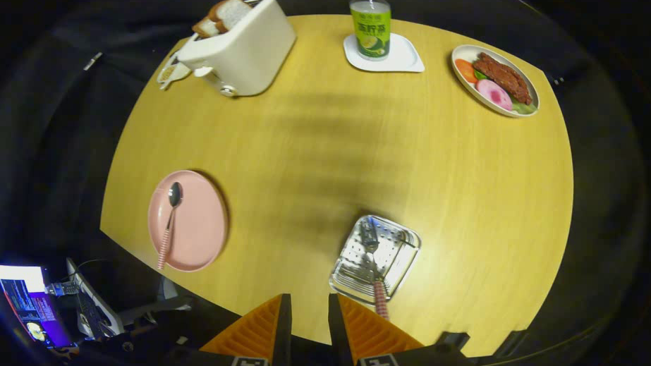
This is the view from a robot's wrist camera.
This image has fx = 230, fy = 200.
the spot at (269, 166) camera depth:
15 in
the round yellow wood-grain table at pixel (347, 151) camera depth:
14 in
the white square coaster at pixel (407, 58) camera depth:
14 in
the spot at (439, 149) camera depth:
13 in
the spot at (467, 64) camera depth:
13 in
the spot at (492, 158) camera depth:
12 in
